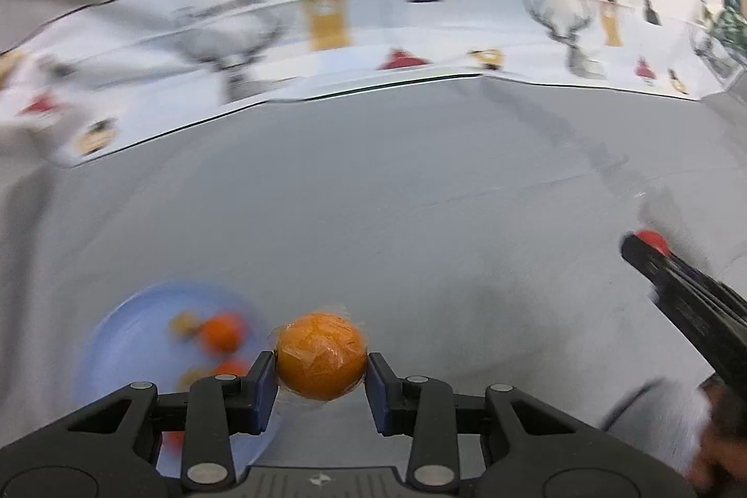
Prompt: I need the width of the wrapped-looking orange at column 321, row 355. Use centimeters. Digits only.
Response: 3.3

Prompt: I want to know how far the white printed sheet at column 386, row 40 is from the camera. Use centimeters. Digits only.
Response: 52.9

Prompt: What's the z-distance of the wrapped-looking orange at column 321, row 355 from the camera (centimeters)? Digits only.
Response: 13.3

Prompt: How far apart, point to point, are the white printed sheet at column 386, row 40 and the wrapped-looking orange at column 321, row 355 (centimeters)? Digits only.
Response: 56.3

